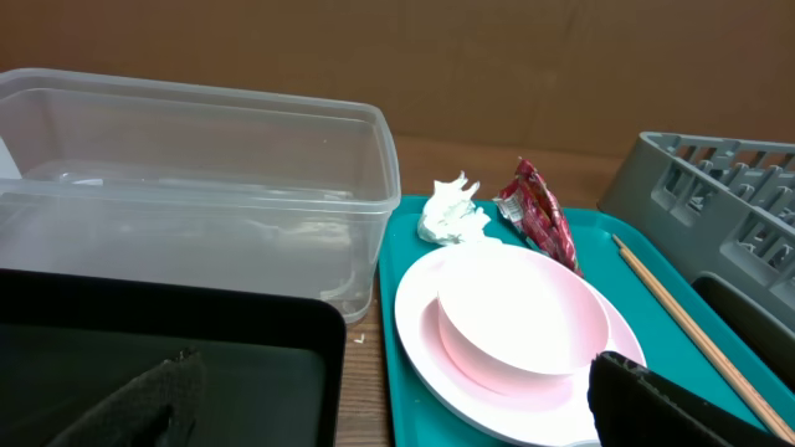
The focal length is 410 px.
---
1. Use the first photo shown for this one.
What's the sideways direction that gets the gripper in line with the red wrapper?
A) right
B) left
A) right
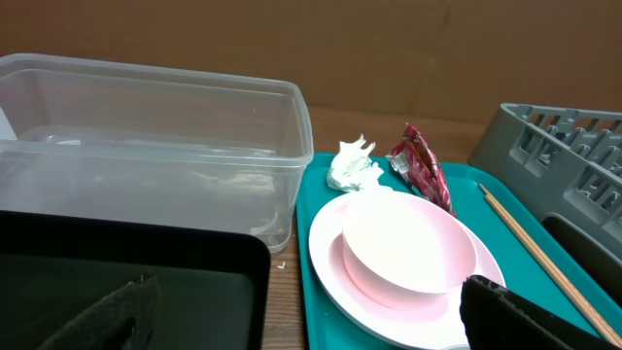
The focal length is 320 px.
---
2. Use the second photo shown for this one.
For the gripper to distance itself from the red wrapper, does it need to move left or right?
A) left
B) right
A) left
